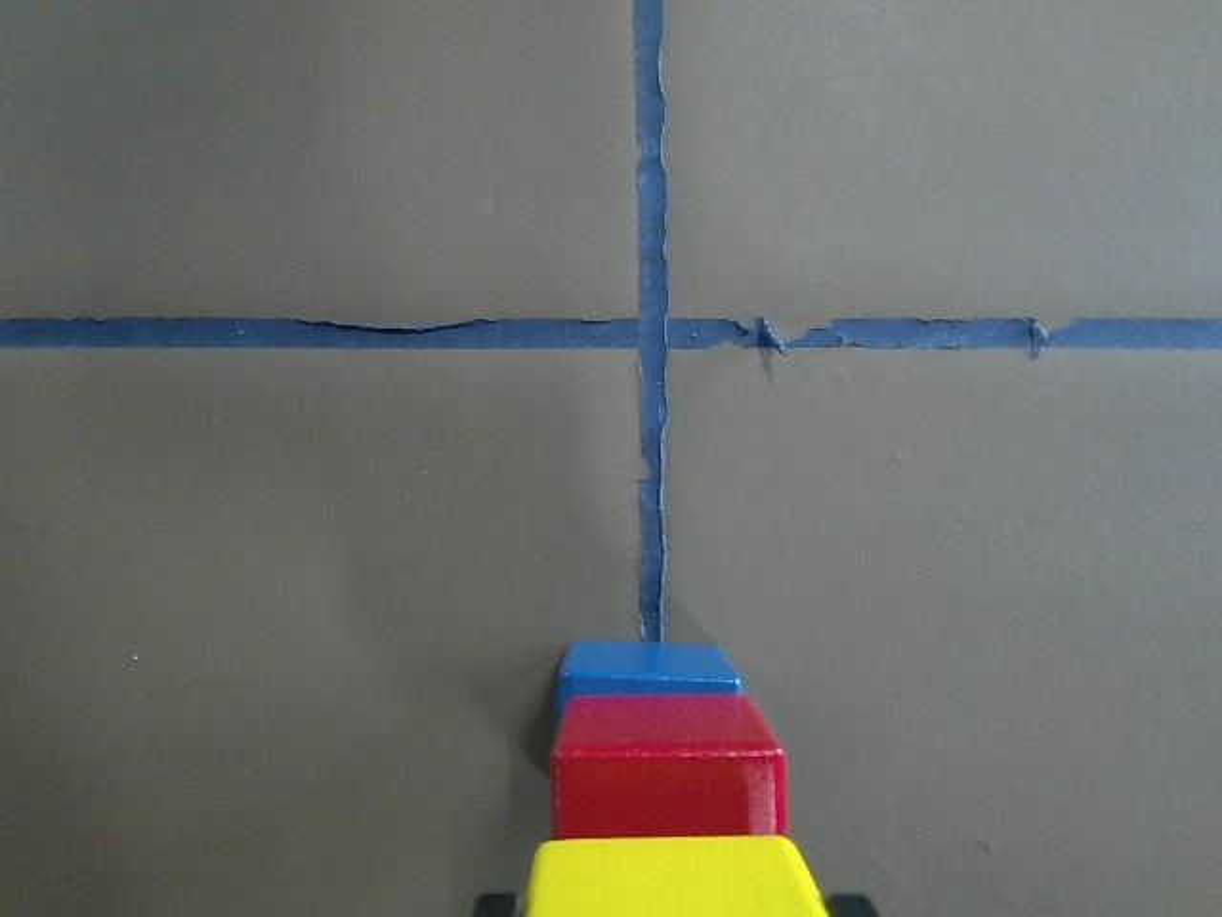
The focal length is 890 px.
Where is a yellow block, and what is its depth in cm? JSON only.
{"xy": [671, 879], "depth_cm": 15.2}
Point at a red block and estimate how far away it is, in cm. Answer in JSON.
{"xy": [671, 763], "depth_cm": 19.5}
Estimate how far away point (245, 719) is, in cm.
28.6
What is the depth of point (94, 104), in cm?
29.3
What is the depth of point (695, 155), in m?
0.292
